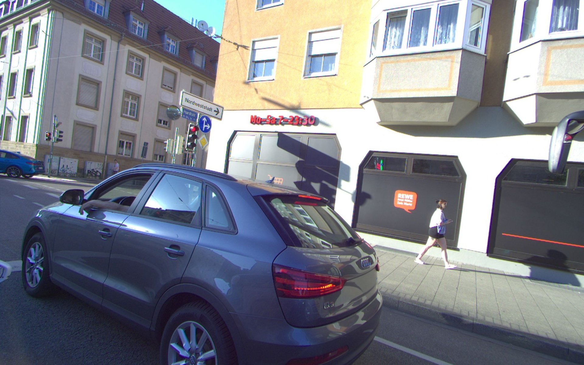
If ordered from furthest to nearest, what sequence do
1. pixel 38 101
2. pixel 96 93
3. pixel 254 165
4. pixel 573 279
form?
pixel 96 93 > pixel 38 101 > pixel 254 165 > pixel 573 279

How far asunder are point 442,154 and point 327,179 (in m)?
3.50

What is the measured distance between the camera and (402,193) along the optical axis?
890cm

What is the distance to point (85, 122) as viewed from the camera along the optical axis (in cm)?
2328

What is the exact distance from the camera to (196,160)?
3264cm

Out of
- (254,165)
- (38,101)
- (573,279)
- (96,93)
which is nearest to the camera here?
(573,279)

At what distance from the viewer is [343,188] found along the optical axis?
9706 mm

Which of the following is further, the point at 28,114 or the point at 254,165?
the point at 28,114

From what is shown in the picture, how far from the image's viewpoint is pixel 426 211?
8560 millimetres

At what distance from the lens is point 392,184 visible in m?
9.04

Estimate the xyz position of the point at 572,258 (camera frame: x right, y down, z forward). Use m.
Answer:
(6.47, 1.51, 6.96)

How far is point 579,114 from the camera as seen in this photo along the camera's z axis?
8.89ft

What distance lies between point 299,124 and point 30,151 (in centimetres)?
2181

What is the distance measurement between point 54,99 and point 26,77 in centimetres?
383

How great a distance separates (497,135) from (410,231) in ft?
10.8

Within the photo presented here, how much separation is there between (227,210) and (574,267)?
27.0ft

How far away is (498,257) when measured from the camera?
761 cm

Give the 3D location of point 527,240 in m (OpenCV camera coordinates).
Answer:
(5.77, 1.19, 7.40)

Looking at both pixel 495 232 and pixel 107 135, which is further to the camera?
pixel 107 135

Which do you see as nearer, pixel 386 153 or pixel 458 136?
pixel 458 136

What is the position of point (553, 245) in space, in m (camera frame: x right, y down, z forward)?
(6.19, 1.25, 7.15)

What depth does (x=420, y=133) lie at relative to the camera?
866cm

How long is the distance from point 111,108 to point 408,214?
2524 centimetres
